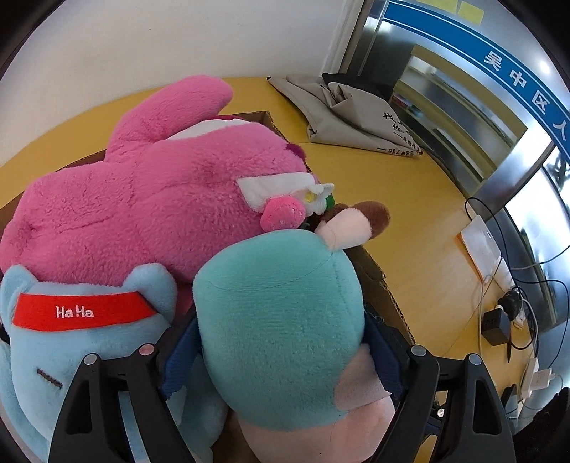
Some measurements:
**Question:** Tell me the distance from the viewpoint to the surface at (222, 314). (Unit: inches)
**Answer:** 3.1 inches

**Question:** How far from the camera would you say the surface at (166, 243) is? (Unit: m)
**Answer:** 0.093 meters

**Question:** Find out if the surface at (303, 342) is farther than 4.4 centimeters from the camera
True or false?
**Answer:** True

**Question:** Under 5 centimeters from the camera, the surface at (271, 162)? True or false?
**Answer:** False

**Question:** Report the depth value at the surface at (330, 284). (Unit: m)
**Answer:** 0.081 meters

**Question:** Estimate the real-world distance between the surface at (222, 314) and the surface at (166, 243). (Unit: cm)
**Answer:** 4.5 centimeters

